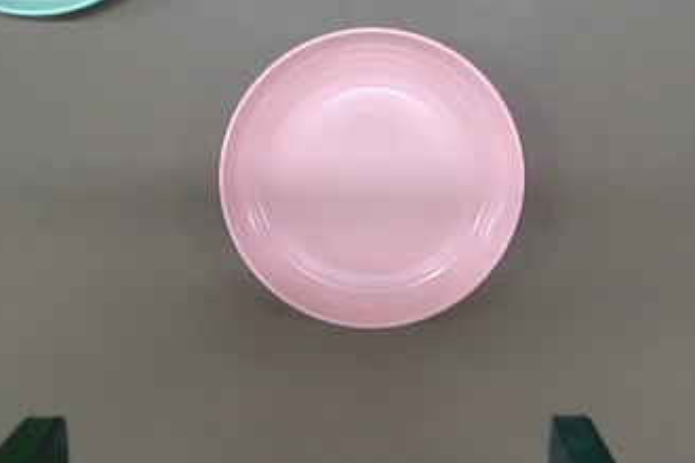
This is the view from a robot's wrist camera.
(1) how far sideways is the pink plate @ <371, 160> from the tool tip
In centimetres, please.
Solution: Looks like 1.6 cm right.
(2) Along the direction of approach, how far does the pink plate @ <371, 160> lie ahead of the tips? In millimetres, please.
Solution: 392 mm.
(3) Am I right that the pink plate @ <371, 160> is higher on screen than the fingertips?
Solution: Yes.
